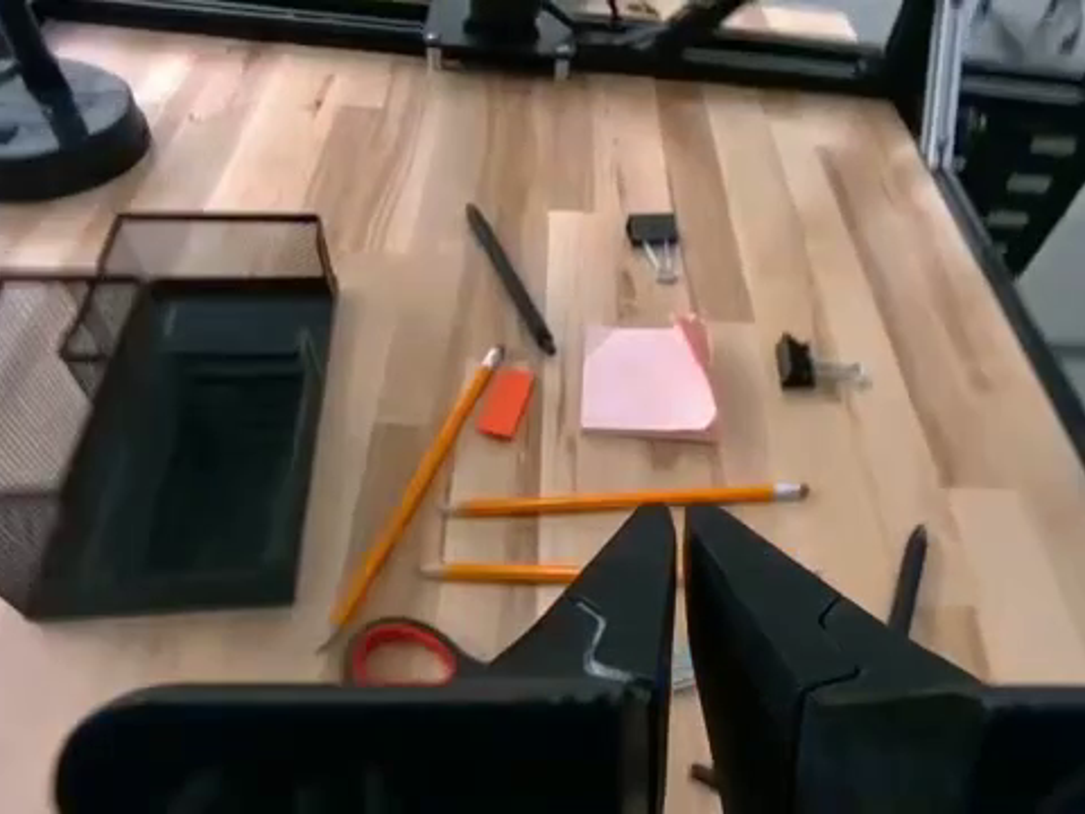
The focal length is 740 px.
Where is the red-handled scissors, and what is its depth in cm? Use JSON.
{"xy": [389, 631], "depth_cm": 30.6}
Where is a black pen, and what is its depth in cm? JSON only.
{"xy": [480, 227], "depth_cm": 47.4}
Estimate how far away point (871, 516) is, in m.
0.377
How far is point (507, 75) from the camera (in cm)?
61.1
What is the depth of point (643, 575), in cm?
7.9
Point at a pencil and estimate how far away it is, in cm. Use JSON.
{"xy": [487, 507], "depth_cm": 34.8}
